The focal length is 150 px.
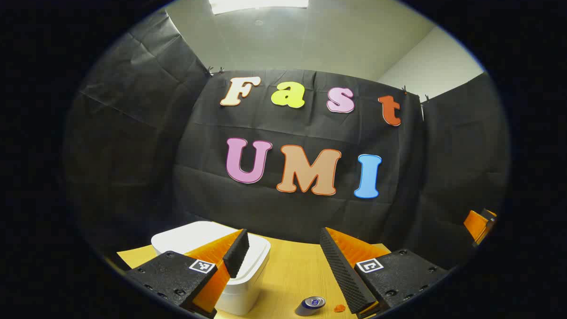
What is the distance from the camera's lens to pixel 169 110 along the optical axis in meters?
0.697

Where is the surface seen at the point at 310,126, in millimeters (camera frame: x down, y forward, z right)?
(-221, 855, 162)

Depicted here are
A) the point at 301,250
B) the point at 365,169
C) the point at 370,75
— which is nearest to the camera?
the point at 301,250

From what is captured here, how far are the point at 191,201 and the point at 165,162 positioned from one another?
1.175 feet

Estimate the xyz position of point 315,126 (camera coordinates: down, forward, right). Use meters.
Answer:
(-0.224, 0.851, 0.190)

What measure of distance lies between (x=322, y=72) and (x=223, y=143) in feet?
2.987

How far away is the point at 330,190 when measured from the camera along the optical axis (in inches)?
30.79

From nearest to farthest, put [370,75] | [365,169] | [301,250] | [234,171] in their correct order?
[301,250] < [365,169] < [234,171] < [370,75]

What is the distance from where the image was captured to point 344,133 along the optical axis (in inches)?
32.05

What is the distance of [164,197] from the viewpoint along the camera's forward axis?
0.795 metres

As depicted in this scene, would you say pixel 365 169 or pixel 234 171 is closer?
pixel 365 169

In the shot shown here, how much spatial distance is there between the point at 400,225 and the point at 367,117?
815mm

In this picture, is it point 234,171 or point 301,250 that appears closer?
point 301,250

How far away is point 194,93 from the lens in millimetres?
885

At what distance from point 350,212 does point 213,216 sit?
85.5 cm

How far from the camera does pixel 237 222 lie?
0.831 m

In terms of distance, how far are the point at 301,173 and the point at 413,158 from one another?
743 mm

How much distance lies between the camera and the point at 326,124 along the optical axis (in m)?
0.844

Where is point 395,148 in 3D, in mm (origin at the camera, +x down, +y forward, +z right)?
(-77, 743, 694)

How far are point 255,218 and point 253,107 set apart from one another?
791 mm

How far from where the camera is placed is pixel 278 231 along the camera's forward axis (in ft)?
2.609

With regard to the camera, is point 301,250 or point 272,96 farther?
point 272,96

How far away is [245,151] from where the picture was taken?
872 millimetres
